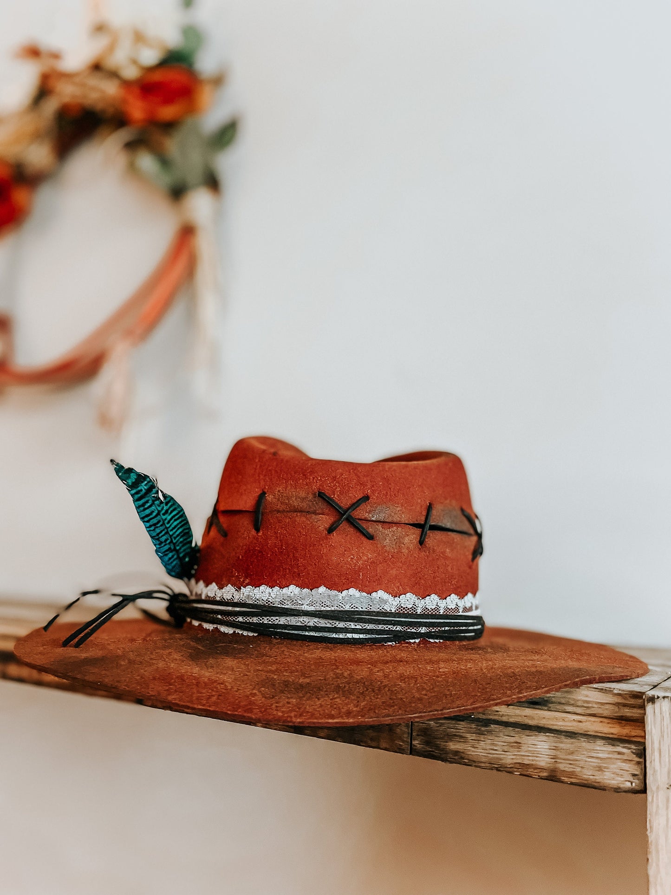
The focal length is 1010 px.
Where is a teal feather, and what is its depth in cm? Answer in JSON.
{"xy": [162, 522], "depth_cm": 61.2}
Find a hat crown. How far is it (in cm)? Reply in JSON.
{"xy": [340, 522], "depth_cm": 59.2}
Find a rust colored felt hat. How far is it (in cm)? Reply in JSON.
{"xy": [320, 603], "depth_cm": 58.3}
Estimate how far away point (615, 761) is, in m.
0.549
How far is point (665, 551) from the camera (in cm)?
73.4
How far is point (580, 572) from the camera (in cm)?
76.1
